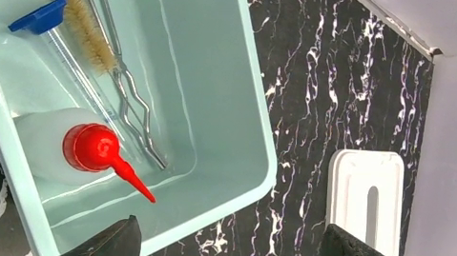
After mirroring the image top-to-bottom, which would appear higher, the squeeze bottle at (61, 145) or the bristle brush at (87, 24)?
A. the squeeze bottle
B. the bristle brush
A. the squeeze bottle
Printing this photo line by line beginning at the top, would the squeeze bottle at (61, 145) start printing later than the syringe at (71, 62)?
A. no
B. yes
B. yes
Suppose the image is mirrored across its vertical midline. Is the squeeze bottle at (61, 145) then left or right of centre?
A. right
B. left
A. right
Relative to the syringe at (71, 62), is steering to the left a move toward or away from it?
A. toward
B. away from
A. toward
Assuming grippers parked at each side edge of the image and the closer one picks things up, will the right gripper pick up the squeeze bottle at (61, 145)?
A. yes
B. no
B. no
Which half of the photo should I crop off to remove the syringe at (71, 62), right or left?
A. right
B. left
B. left
